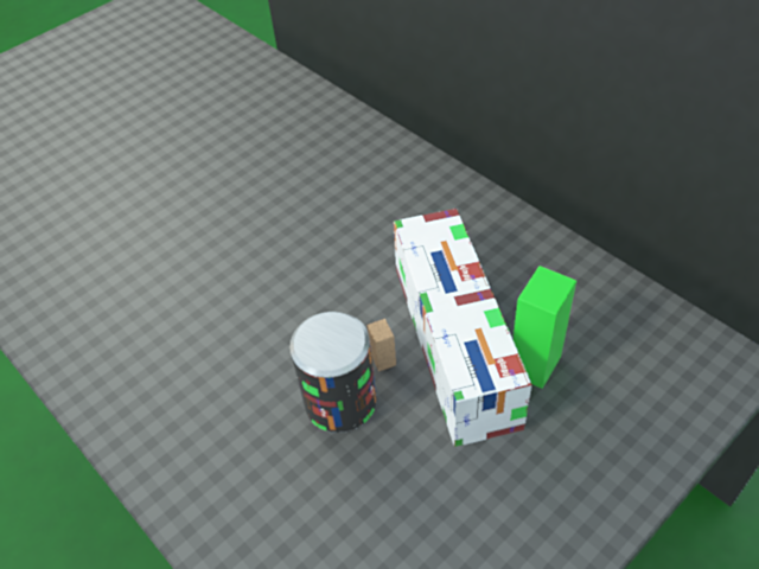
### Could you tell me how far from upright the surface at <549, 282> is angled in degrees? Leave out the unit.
90

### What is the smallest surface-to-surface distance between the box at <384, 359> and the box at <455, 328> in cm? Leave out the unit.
3.2

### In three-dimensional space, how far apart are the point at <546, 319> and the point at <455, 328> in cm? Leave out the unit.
8.7

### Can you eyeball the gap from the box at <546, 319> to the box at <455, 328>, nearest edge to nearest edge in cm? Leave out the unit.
0.8

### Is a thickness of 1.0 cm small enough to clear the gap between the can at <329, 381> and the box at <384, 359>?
yes

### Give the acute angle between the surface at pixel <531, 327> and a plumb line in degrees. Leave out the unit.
0

